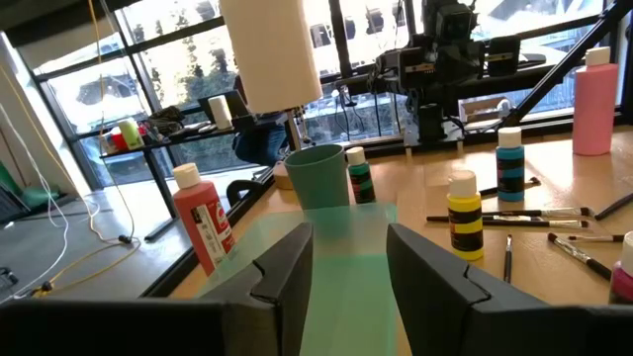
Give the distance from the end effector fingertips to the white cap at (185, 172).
The fingertips are 0.306 metres from the white cap at (185, 172).
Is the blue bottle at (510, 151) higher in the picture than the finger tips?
Yes.
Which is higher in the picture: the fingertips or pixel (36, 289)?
The fingertips are higher in the picture.
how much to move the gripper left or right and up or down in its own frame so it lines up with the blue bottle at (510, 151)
The in-plane displacement from the gripper axis to the blue bottle at (510, 151) amounts to 0.244 metres right and 0.052 metres down.
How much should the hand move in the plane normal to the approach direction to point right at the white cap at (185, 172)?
The in-plane displacement from the gripper axis to the white cap at (185, 172) amounts to 0.165 metres left and 0.060 metres down.
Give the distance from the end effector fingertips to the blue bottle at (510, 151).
The fingertips are 0.403 metres from the blue bottle at (510, 151).
